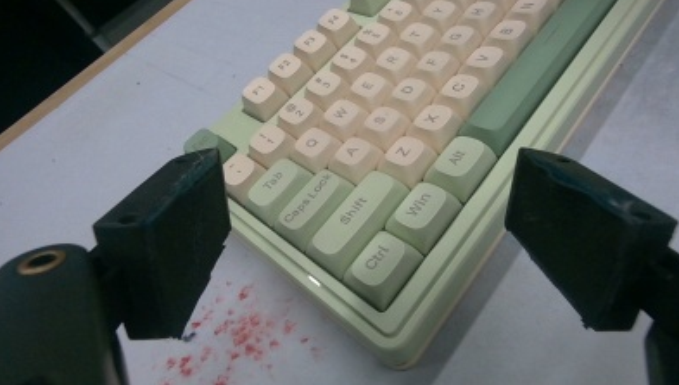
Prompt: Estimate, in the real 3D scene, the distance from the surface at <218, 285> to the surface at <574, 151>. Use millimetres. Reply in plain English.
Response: Measured in 3D, the distance from the surface at <218, 285> to the surface at <574, 151> is 164 mm.

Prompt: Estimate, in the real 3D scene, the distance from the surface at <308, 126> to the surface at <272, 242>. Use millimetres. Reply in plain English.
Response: Measured in 3D, the distance from the surface at <308, 126> to the surface at <272, 242> is 55 mm.

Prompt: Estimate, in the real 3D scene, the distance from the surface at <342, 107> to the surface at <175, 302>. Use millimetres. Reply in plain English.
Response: Measured in 3D, the distance from the surface at <342, 107> to the surface at <175, 302> is 112 mm.

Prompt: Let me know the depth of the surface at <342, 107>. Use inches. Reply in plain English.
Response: The surface at <342, 107> is at a depth of 6.5 in.

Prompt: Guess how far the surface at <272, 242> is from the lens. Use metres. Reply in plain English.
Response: The depth of the surface at <272, 242> is 0.143 m.

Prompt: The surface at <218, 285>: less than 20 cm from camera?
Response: Yes.

